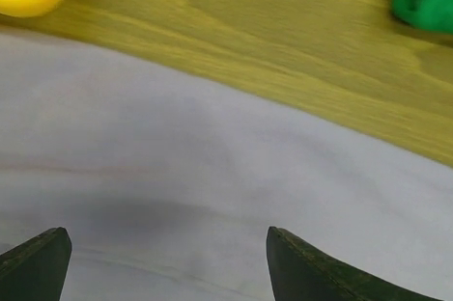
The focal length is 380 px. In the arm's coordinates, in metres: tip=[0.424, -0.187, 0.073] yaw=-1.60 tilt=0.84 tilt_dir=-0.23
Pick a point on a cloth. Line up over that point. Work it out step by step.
Cloth: at (161, 200)
Spot straight below the gripper: (149, 217)
Gap right in the picture ≈ 0.006 m
Gap up in the picture ≈ 0.009 m
Picture right, in the arm's axes = (cos(yaw), sin(yaw)) = (cos(-1.60), sin(-1.60)) = (-0.029, -1.000)
Picture up, in the arm's axes = (-sin(yaw), cos(yaw)) = (1.000, -0.029)
Move = gap right × picture right + gap up × picture up = 0.006 × (-0.029, -1.000) + 0.009 × (1.000, -0.029) = (0.009, -0.006) m
Target = tip + move = (0.424, -0.187) + (0.009, -0.006) = (0.433, -0.193) m
Distance to move = √(0.009² + (-0.006)²) = 0.011 m
Lined up already (within 0.02 m)? 0.011 < 0.02, so yes
